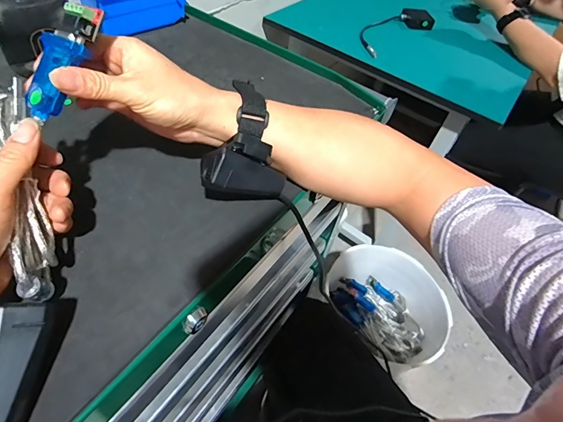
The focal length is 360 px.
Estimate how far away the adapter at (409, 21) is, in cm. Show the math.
Edges: (362, 46), (428, 12)
True size: about 19.1 cm
Apparent size = sqrt((428 - 362)^2 + (46 - 12)^2) = 74 px
Distance from the camera = focal length * true size / apparent size = 360 * 19.1 / 74 = 92.9 cm
